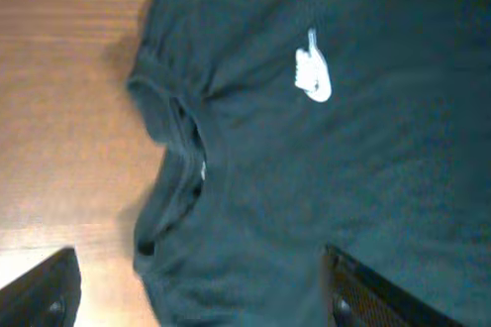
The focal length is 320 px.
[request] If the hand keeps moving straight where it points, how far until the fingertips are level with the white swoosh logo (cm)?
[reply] 17.9
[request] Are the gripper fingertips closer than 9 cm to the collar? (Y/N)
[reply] N
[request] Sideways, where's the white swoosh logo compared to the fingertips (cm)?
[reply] right by 8.5
